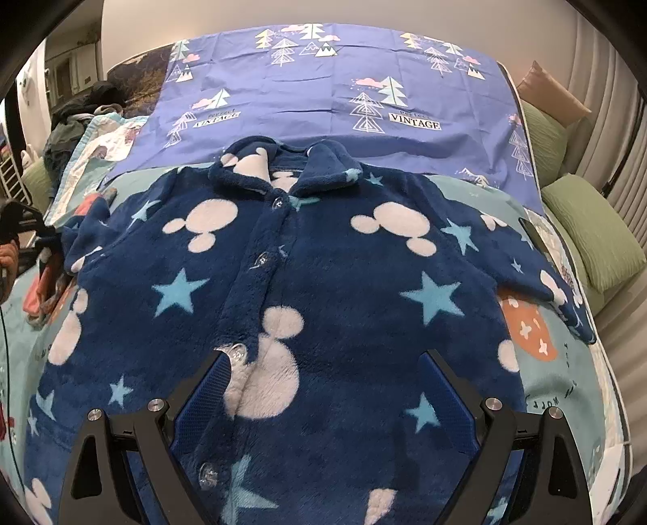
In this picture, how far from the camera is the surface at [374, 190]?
Roughly 11.4 in.
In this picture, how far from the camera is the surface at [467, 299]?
Roughly 7.4 in.
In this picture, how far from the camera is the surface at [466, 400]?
Roughly 2.7 in.
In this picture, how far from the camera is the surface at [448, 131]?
Roughly 22.6 in.
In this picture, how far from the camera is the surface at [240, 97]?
Roughly 24.4 in.
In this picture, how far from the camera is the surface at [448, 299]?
Roughly 7.5 in.
